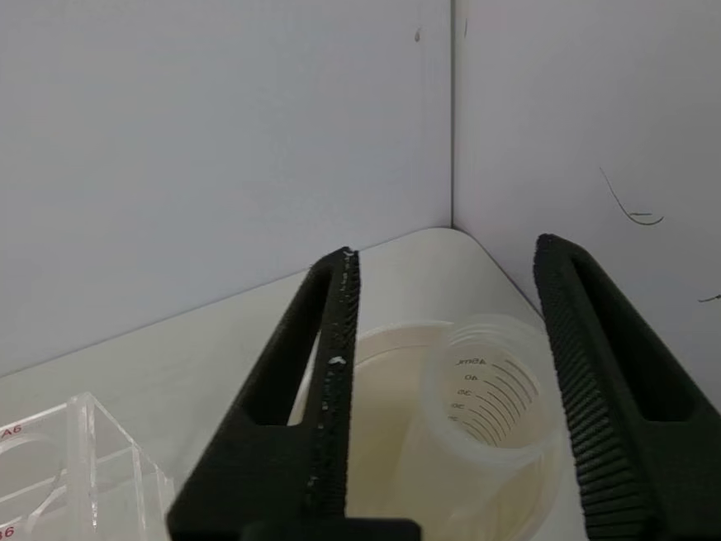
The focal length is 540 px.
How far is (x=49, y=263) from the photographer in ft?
0.880

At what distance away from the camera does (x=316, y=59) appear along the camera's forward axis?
0.252 meters

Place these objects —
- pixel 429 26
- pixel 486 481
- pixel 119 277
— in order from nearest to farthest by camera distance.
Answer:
1. pixel 486 481
2. pixel 429 26
3. pixel 119 277

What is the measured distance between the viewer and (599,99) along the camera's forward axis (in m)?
0.185

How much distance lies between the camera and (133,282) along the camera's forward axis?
0.292 m

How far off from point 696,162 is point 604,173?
43mm

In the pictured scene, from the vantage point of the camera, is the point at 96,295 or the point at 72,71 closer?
the point at 72,71

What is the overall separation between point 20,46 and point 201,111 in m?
0.068

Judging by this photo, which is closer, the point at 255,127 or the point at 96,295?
the point at 255,127

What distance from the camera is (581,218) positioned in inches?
8.62

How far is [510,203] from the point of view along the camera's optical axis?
271 mm

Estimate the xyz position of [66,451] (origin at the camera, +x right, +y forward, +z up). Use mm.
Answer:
(-97, 184, -60)

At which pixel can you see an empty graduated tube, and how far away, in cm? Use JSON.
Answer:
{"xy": [493, 408], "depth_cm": 15.6}

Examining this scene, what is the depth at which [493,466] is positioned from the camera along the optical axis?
13.9 centimetres

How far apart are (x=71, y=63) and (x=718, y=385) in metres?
0.267

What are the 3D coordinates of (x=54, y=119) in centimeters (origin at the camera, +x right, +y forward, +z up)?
(-12.3, 22.9, 6.1)

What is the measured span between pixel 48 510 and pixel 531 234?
0.736 feet

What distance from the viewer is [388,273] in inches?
12.68
